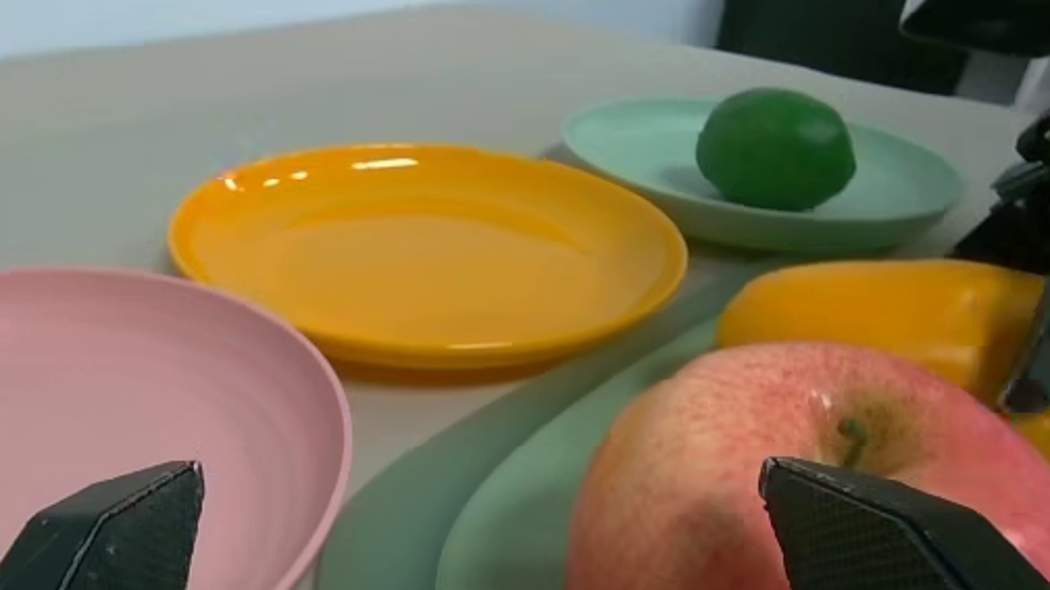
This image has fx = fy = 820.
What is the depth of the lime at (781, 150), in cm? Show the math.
Real size ~ 6.5 cm
Edges: (699, 142), (852, 157)
Apparent size = sqrt((852 - 699)**2 + (157 - 142)**2) = 154 px
Distance from the camera = focal length * real size / apparent size = 820 * 6.5 / 154 = 34.6 cm
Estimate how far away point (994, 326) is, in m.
0.195
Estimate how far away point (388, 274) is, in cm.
31.2
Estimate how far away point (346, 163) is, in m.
0.387
